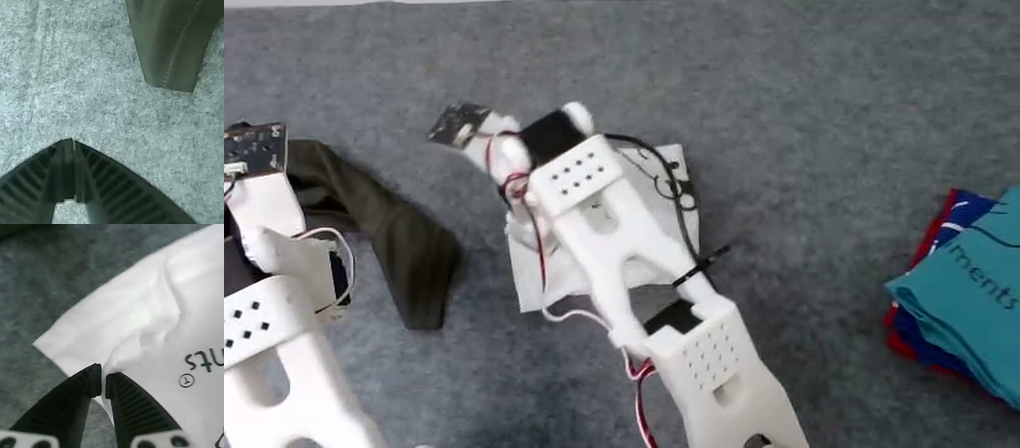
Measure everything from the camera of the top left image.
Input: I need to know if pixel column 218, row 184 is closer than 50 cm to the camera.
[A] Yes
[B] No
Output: [A] Yes
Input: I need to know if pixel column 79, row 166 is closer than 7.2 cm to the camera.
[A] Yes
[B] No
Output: [B] No
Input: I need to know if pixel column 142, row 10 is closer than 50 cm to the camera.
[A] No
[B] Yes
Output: [B] Yes
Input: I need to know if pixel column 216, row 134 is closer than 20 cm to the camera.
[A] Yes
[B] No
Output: [B] No
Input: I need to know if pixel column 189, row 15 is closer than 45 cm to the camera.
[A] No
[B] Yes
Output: [B] Yes
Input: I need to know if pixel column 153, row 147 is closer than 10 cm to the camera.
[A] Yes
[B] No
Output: [B] No
